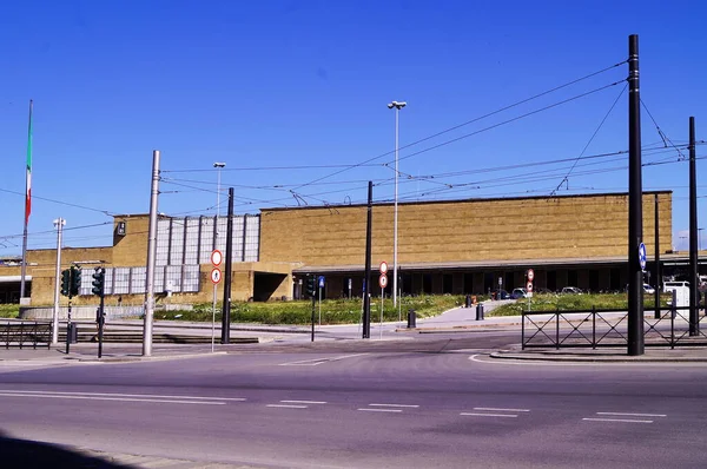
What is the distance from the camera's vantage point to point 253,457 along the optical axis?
32.7ft

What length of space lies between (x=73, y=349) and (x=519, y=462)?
109 ft

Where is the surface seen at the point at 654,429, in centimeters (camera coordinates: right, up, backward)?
(394, -255, -1062)

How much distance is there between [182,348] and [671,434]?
30.5 metres

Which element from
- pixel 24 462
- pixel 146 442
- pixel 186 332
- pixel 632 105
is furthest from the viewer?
pixel 186 332

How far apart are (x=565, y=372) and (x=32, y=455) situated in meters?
12.1

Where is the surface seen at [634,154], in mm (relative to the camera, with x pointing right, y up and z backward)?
(7188, 2034, -20750)

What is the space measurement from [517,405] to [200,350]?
24.1 metres

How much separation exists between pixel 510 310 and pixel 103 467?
1955 inches

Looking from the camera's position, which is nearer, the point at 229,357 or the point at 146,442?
the point at 146,442

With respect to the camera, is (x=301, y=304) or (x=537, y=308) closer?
(x=537, y=308)

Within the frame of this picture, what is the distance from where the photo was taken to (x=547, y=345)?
83.9 feet

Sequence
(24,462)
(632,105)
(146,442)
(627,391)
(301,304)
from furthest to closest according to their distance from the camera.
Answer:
(301,304)
(632,105)
(627,391)
(146,442)
(24,462)

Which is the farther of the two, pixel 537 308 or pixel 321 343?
pixel 537 308

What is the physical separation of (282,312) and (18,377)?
120 ft

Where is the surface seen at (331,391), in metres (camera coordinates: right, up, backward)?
(-0.45, -3.21, -16.56)

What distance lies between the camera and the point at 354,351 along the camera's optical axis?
99.9ft

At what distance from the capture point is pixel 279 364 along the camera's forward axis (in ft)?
81.7

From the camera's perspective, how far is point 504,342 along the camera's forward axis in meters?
31.3

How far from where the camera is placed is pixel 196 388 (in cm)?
1845

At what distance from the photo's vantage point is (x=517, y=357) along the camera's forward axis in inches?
882

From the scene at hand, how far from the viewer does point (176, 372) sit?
23188 mm

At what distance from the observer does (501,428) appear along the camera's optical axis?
11.2 meters
